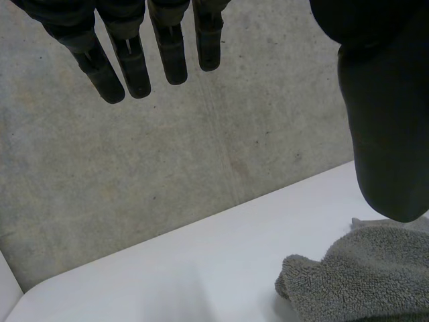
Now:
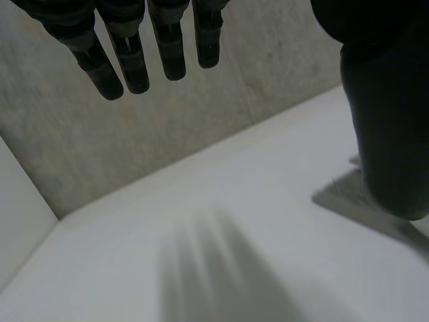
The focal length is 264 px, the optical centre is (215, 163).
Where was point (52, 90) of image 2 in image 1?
[39, 159]
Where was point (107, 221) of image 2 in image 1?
[76, 309]
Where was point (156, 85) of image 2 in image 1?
[144, 160]
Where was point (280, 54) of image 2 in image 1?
[266, 141]
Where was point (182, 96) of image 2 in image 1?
[169, 174]
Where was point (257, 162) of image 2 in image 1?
[234, 262]
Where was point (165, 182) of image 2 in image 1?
[141, 264]
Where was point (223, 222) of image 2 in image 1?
out of view
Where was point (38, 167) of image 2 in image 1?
[10, 234]
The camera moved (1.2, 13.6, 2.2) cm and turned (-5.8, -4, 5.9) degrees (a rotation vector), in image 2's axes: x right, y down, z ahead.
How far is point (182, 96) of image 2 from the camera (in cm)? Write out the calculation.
In image 1: (169, 174)
Lens distortion: small
Without the rotation = (169, 174) rotated by (5.8, 4, -5.9) degrees = (188, 151)
Parallax in y = 151 − 96 = 55 px
Pixels from centre = 151 − 163 = -12 px
Depth = (focal length × move down − pixels from centre × move ahead) / parallax = (264 × 13.6 − (-12) × 2.2) / 55 = (3590.4 − (-26.4)) / 55 = 3616.8 / 55 = 65.8 cm
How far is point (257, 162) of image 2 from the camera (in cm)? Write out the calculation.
In image 1: (234, 262)
Lens distortion: small
Without the rotation = (234, 262) rotated by (5.8, 4, -5.9) degrees = (260, 230)
Parallax in y = 230 − 162 = 68 px
Pixels from centre = 230 − 163 = 67 px
Depth = (focal length × move down − pixels from centre × move ahead) / parallax = (264 × 13.6 − 67 × 2.2) / 68 = (3590.4 − 147.4) / 68 = 3443 / 68 = 50.6 cm
